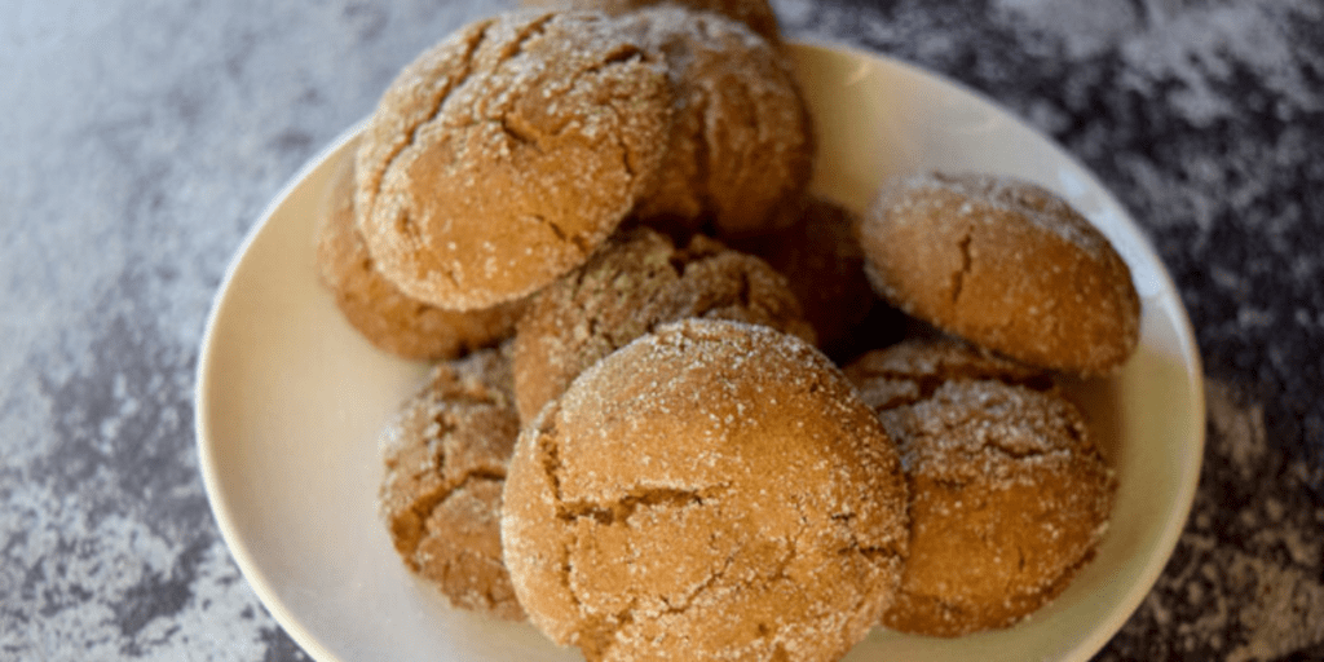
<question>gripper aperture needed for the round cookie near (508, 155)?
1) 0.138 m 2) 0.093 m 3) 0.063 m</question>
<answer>3)</answer>
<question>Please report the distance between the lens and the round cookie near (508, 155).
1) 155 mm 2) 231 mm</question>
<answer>2)</answer>
